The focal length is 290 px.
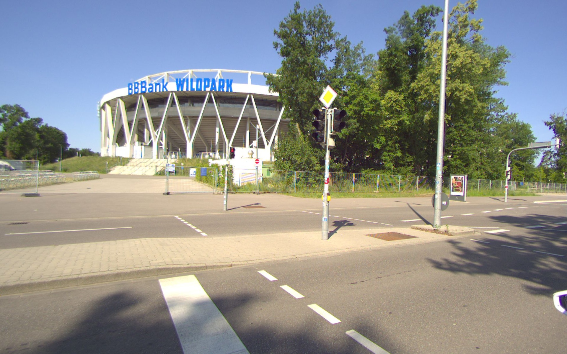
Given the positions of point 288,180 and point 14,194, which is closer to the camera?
point 14,194

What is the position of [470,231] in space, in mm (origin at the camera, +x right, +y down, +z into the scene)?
(5650, 1542, 8884)

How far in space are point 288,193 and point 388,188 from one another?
14.4 metres

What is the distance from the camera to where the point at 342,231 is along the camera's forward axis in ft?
26.5

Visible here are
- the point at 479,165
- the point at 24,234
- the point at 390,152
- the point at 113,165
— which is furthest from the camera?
the point at 113,165

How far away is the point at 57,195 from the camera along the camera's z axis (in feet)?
54.3

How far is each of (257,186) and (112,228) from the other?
1723cm

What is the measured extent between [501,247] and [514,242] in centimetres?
98

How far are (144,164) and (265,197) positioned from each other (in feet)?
180

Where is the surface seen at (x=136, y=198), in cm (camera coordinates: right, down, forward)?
(-856, 108, 1667)

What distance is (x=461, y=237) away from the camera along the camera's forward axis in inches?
306

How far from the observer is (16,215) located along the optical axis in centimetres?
1045

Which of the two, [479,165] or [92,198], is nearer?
[92,198]

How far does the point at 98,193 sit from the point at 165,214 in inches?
344

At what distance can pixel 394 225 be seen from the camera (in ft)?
31.4

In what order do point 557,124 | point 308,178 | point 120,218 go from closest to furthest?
point 120,218
point 308,178
point 557,124

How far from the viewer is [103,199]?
15.6 m

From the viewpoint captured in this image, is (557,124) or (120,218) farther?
(557,124)

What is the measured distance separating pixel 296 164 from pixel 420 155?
782 inches

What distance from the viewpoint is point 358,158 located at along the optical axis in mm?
37104

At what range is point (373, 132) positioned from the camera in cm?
3237

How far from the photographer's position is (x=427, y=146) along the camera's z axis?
38864mm

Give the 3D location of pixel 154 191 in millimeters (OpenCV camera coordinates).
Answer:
(-9450, 845, 20921)
